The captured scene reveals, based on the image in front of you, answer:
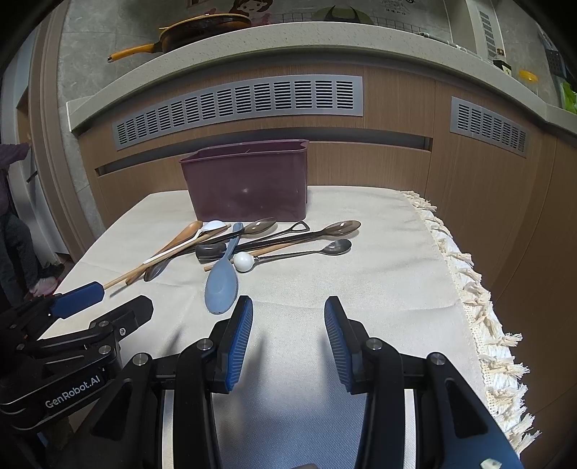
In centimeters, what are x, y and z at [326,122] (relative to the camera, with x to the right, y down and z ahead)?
(7.1, -22.1, 35.7)

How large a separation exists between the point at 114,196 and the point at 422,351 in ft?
2.472

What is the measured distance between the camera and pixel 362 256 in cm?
24.4

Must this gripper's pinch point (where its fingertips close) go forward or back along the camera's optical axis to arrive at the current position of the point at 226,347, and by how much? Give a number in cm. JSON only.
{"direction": "back", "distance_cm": 5.2}

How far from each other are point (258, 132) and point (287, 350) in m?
0.379

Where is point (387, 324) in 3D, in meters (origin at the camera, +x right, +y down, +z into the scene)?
(0.086, 0.069, 0.168)

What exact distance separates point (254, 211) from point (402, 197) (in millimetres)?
268

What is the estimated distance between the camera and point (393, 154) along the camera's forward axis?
1.210 feet

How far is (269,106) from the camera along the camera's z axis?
35.1 cm

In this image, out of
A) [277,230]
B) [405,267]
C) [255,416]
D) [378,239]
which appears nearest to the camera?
[255,416]

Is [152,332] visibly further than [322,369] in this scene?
Yes

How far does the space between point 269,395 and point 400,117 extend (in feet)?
1.486

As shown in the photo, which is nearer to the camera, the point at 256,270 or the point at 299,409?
the point at 299,409

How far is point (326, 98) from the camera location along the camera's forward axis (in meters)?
0.331

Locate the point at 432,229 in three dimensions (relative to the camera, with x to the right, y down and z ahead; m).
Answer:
(0.207, -0.020, 0.268)

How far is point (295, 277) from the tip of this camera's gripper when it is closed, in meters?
0.097

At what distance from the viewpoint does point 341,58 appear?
0.281 metres

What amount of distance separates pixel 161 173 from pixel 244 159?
12.18 inches

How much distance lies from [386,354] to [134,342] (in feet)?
0.696

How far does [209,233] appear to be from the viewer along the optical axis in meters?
0.297

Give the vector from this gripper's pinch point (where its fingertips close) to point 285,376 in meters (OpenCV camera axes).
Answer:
(-0.002, 0.060, 0.013)

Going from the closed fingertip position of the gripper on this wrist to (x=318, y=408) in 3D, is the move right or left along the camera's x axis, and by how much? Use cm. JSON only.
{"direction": "right", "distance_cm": 2.0}

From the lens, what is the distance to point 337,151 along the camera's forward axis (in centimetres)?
38.6

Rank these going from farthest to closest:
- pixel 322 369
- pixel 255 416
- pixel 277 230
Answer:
pixel 277 230
pixel 322 369
pixel 255 416

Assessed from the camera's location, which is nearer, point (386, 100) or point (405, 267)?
point (405, 267)

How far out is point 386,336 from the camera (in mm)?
159

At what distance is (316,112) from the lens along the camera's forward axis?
34.8cm
